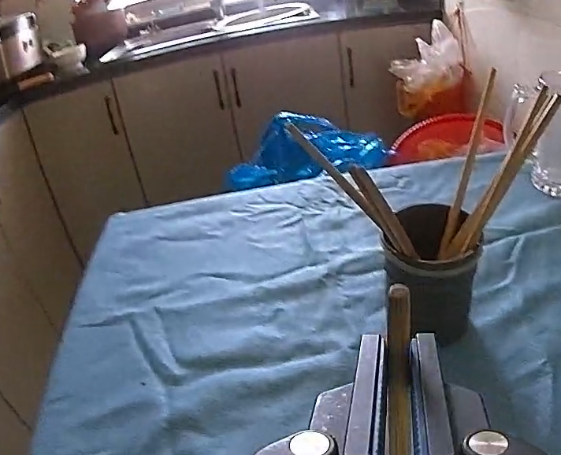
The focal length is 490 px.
the surface at 233,63 depth (from camera) (m):
1.44
depth reading for the blue-covered table at 214,296 (m):
0.51
the surface at 344,73 observed depth (m):
1.47
farthest of the surface at 42,296 and the surface at 416,362:
surface at 42,296
depth to the surface at 324,83 (m):
1.49
the surface at 8,284 z distance from camera (m):
1.26
estimated depth of the surface at 208,57 (m):
1.43
